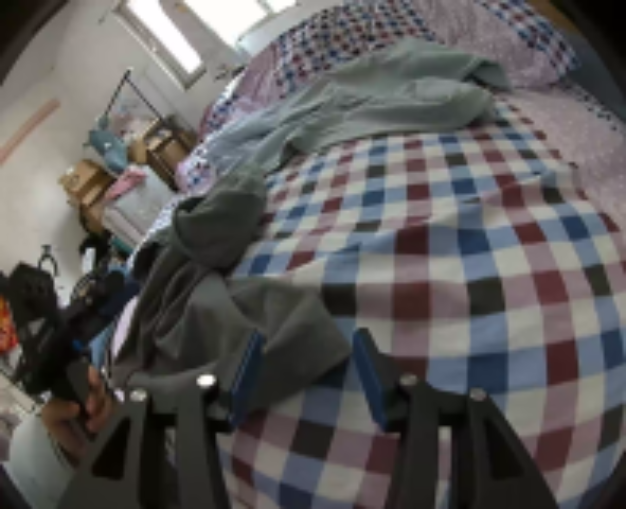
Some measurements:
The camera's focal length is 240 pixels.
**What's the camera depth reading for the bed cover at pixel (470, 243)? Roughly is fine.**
14 centimeters

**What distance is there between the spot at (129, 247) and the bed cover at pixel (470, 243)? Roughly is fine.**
184 centimeters

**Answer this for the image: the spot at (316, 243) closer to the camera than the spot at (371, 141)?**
yes

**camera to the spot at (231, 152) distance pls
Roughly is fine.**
58 centimeters

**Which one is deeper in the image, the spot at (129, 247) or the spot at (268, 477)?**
the spot at (129, 247)

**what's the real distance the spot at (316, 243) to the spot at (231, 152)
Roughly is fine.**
52 centimeters

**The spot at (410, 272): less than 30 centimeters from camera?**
yes

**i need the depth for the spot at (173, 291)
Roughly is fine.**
25 centimeters

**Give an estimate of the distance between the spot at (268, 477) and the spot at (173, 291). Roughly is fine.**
22 centimeters

